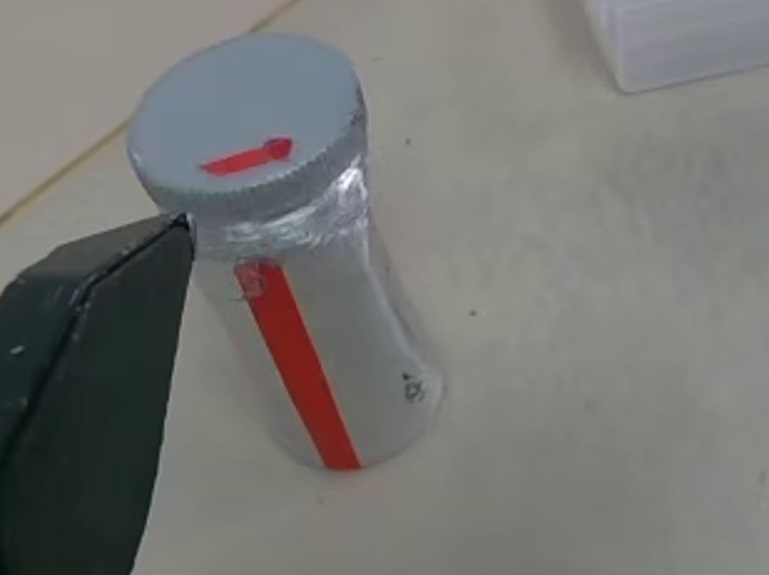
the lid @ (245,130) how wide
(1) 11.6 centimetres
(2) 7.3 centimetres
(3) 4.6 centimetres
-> 3
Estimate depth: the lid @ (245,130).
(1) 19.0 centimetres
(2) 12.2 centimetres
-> 1
